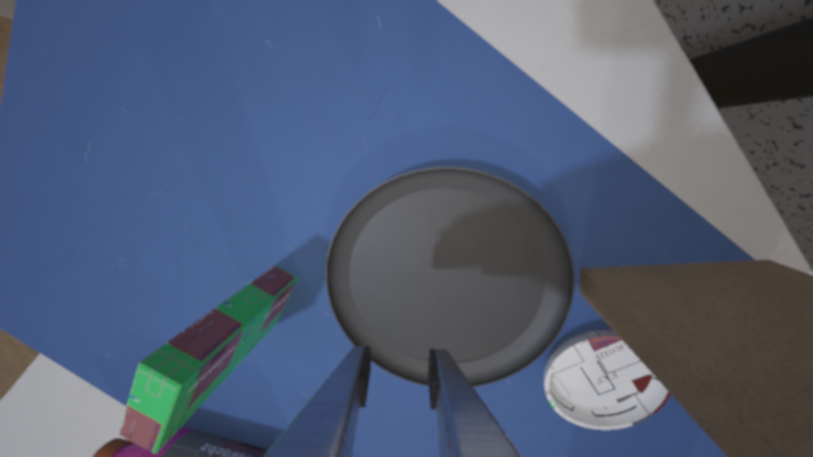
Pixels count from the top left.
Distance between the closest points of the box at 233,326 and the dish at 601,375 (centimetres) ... 17.3 cm
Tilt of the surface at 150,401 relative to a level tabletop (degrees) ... 0°
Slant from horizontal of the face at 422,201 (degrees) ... 0°
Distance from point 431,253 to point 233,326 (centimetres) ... 11.2 cm
